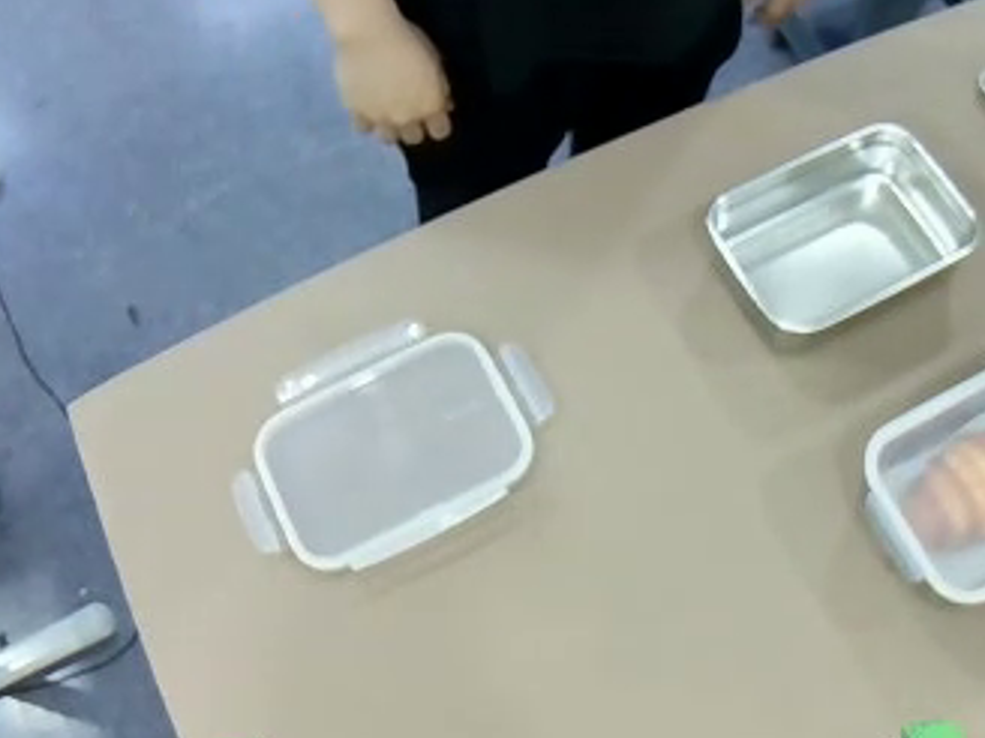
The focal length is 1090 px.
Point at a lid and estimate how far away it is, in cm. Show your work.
Pixel: (403, 436)
Opposite edges: (268, 504), (520, 378)
Size in the image = sqrt((520 - 268)^2 + (504 - 378)^2) = 282 px
Real size: about 20.3 cm
Depth = focal length * real size / size in the image = 1090 * 20.3 / 282 = 78.5 cm
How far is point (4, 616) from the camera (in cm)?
165.3
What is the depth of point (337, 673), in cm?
71.9
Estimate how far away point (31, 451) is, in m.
1.745
